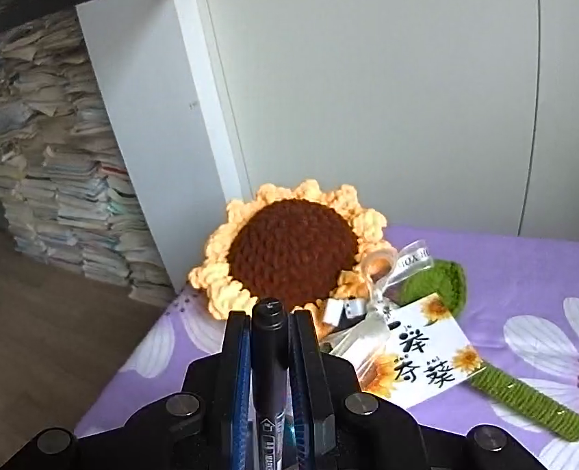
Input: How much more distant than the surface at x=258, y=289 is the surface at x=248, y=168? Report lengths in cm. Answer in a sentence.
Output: The distance from the camera to the surface at x=248, y=168 exceeds that to the surface at x=258, y=289 by 40.5 cm.
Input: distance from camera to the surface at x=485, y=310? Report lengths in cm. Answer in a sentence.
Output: From where the picture was taken, the surface at x=485, y=310 is about 38.4 cm away.
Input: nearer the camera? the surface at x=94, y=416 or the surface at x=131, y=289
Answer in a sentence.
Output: Between the surface at x=94, y=416 and the surface at x=131, y=289, the lens is nearest to the surface at x=94, y=416.
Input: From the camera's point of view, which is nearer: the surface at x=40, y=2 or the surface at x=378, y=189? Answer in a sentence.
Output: The surface at x=40, y=2 and the surface at x=378, y=189 differ in depth, and the closer of them is the surface at x=40, y=2.
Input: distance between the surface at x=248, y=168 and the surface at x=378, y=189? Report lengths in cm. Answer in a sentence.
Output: Taking depth into account, the surface at x=248, y=168 and the surface at x=378, y=189 are 25.1 cm apart.
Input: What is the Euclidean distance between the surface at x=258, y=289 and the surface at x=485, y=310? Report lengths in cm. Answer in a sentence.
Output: The distance of the surface at x=258, y=289 from the surface at x=485, y=310 is about 22.6 cm.
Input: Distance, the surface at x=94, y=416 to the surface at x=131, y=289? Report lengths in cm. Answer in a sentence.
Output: As the crow flies, the surface at x=94, y=416 to the surface at x=131, y=289 is 98.0 cm.
